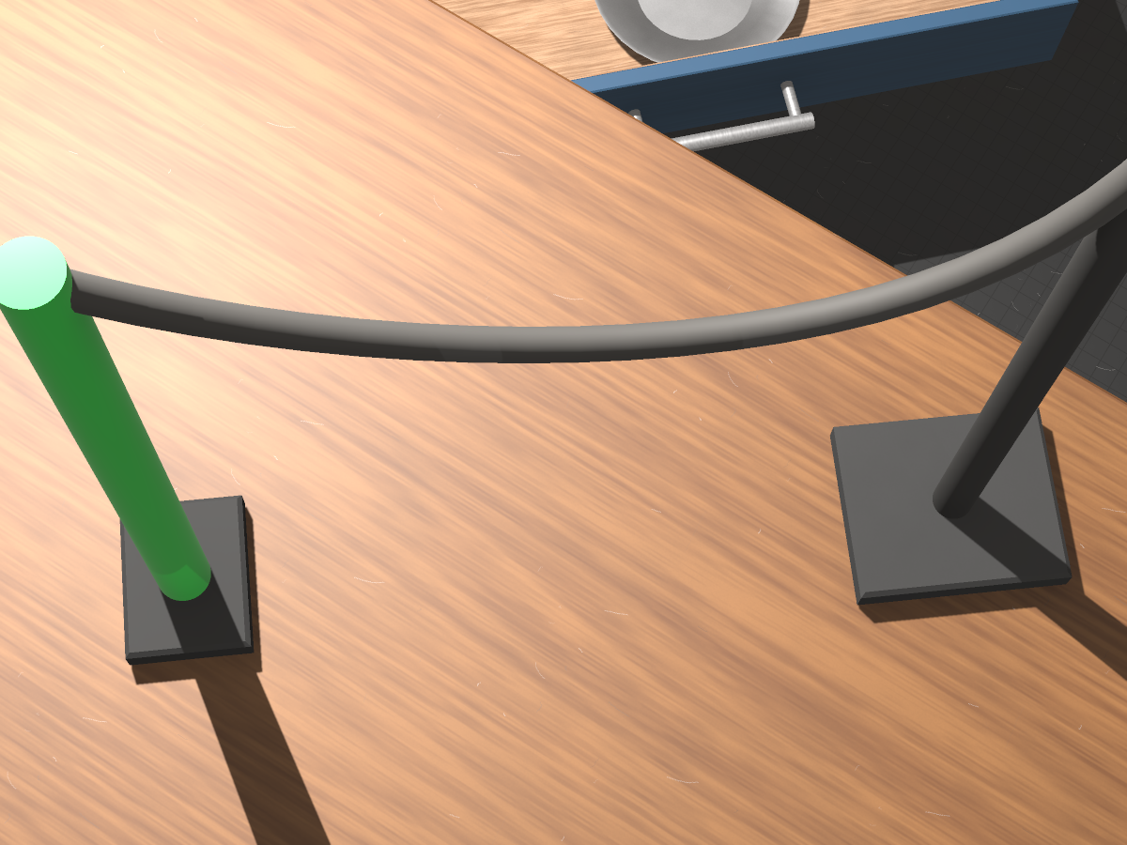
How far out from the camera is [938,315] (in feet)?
3.168

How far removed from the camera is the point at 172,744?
891mm

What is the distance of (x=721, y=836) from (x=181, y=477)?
278mm

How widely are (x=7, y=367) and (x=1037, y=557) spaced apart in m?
0.456

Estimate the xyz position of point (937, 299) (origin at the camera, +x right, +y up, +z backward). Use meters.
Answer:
(0.120, 0.039, -0.688)

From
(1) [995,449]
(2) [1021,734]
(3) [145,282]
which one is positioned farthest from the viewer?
(3) [145,282]

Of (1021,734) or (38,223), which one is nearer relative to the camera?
(1021,734)

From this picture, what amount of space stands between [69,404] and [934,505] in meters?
0.399

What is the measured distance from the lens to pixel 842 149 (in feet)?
5.550

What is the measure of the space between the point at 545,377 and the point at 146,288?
0.336 m

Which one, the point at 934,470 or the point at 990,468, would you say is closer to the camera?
the point at 990,468

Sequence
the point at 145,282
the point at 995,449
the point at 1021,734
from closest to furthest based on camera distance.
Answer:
the point at 995,449 < the point at 1021,734 < the point at 145,282

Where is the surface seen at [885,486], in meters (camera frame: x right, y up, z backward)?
(0.138, -0.028, -0.921)

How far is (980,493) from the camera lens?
2.936ft

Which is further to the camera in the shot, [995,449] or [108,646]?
[108,646]

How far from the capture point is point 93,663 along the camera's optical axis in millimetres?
902

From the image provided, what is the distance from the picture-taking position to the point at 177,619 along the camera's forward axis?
0.894m

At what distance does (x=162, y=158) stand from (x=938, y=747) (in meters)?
0.436

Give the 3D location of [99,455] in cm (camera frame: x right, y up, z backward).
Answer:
(-15.7, -1.1, -72.3)

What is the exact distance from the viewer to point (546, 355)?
2.291ft

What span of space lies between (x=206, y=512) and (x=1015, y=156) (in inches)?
38.03

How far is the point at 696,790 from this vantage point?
2.919 ft

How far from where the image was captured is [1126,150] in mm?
1697
